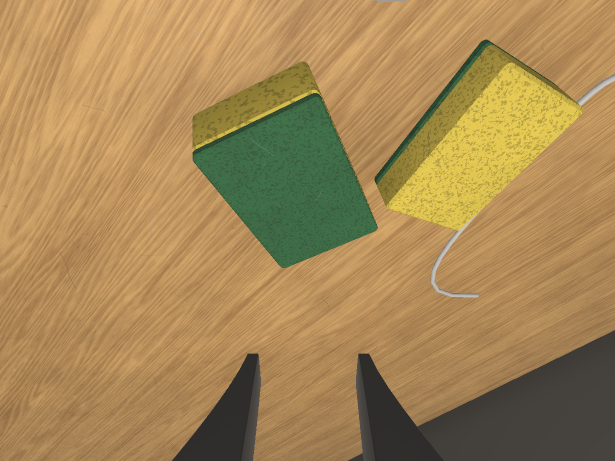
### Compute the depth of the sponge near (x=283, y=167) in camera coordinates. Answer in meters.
Estimated at 0.225 meters.

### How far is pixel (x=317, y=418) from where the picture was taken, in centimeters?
Close to 64.0 centimeters.

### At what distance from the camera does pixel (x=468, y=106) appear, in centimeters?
The depth is 23.3 centimeters.

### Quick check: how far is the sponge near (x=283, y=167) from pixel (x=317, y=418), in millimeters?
Looks like 526 millimeters.

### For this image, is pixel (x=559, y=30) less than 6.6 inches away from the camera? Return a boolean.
false

